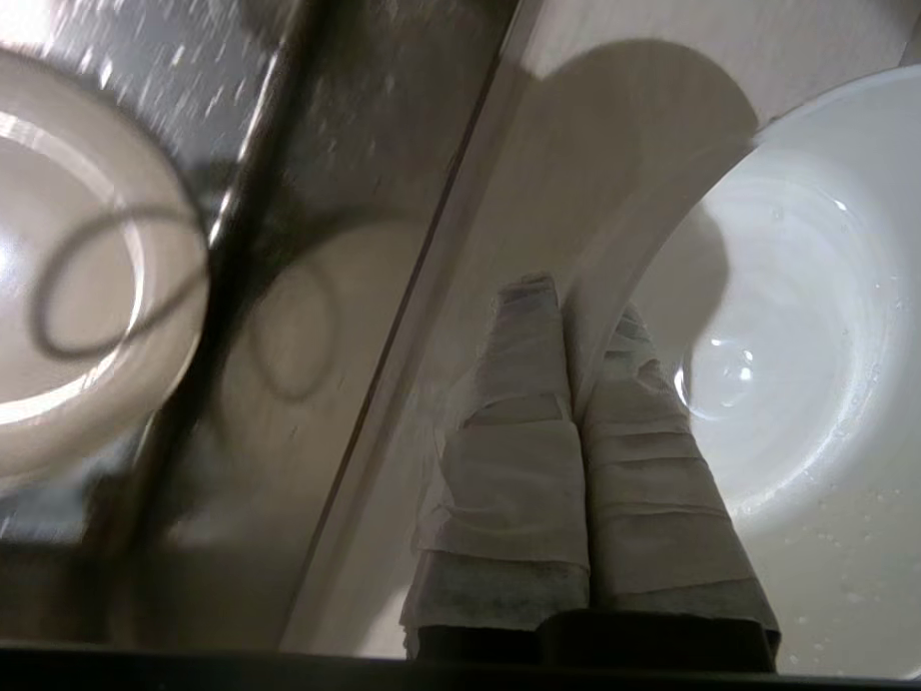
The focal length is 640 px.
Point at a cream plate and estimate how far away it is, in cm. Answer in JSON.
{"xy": [33, 291], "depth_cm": 30.7}
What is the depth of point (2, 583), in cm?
31.9
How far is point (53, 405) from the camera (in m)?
0.32
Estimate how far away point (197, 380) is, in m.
0.34
